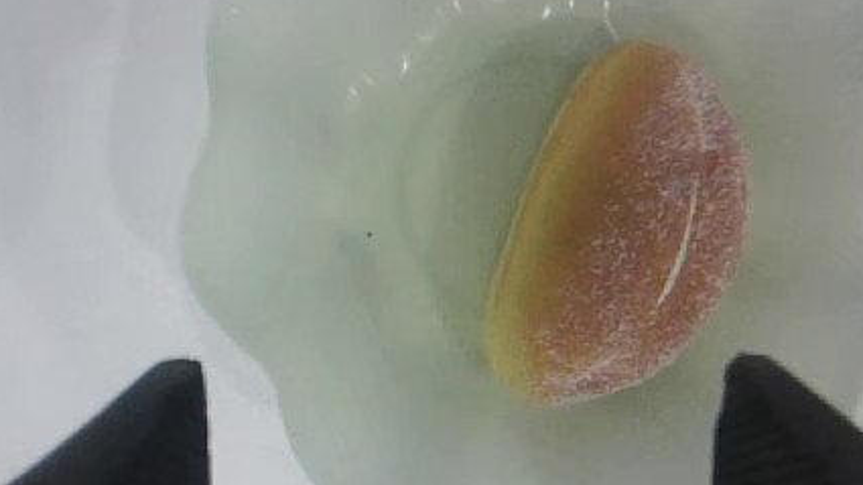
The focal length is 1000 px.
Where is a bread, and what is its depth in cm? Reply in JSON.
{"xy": [626, 222], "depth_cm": 27.2}
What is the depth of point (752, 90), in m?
0.323
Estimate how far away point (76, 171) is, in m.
0.322
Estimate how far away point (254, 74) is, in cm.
28.7
